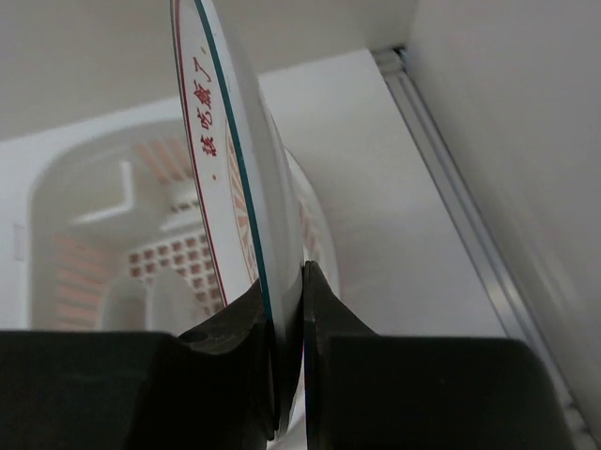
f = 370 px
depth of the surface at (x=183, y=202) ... 22.9 in
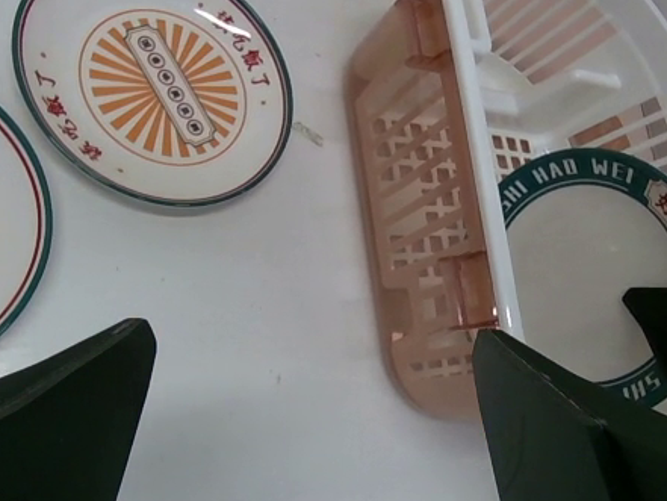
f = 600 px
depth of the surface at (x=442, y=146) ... 15.8 in
